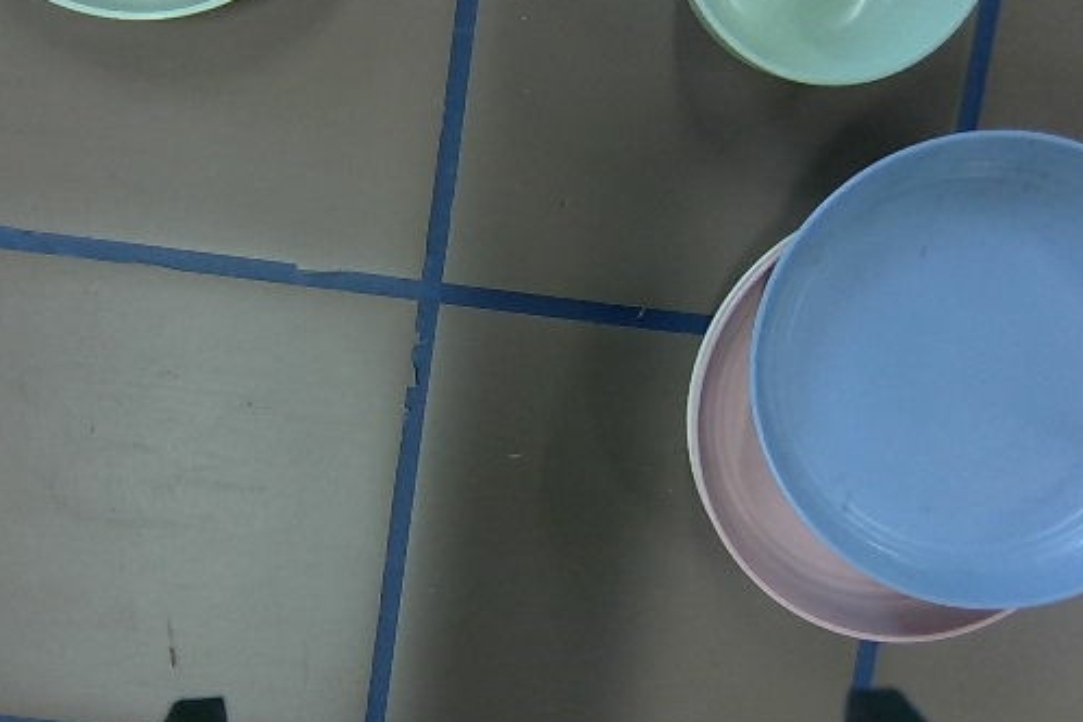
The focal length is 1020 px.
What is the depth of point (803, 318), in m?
0.459
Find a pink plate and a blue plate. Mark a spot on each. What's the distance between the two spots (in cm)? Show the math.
Pink plate: pixel (766, 536), depth ≈ 49.1 cm
Blue plate: pixel (947, 351), depth ≈ 47.3 cm
Gap in the image plane ≈ 11.9 cm
Depth gap = 49.1 - 47.3 = 1.8 cm
Straight-line distance = sqrt(gap in the image plane^2 + depth gap^2) = sqrt(11.9^2 + 1.8^2) = 12.0 cm
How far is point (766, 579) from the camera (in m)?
0.484
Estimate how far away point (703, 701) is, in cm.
52.2
